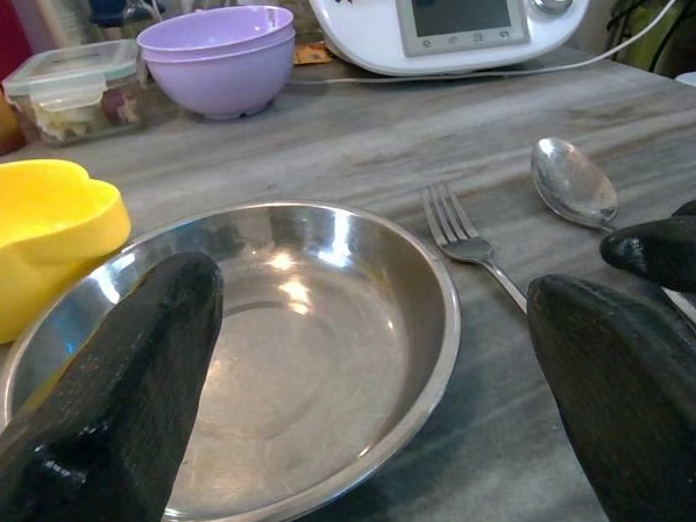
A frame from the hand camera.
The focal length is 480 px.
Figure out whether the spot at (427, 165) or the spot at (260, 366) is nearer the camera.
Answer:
The spot at (260, 366)
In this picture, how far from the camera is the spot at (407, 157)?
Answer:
347mm
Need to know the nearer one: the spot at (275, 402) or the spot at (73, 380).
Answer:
The spot at (73, 380)
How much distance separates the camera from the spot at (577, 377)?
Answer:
82mm
